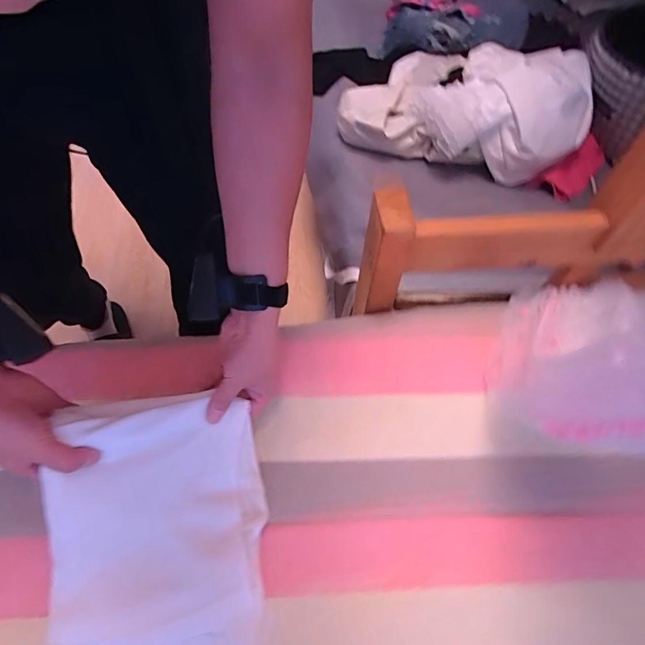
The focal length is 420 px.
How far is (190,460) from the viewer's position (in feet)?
1.49

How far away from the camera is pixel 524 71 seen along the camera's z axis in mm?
774

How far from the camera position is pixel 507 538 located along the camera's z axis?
489 mm

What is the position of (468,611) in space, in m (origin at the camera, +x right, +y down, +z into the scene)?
(0.160, 0.318, 0.461)

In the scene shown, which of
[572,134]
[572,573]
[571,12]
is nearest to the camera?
[572,573]

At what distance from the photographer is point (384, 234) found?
19.36 inches

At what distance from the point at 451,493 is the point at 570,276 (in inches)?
14.17

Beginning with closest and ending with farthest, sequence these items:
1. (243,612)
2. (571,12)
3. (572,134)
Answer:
(243,612) → (572,134) → (571,12)

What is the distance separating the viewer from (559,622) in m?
0.46

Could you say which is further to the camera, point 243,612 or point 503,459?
point 503,459

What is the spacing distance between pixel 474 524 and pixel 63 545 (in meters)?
0.44

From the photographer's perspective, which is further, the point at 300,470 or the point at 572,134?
the point at 572,134

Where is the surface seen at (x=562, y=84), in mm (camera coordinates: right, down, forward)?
(445, -440, 775)

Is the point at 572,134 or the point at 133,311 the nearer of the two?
the point at 572,134

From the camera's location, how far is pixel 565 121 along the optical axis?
2.504ft

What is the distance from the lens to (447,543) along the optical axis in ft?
1.60

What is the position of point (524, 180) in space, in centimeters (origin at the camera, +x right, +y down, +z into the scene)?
(40.7, -28.6, 84.4)

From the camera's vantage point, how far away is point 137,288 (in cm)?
115.8

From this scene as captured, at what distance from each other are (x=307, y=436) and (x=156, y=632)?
0.25 metres

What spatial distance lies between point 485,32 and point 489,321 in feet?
2.48

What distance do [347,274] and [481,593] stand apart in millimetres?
518

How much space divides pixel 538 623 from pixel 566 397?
0.25m

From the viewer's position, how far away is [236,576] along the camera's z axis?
0.43 meters
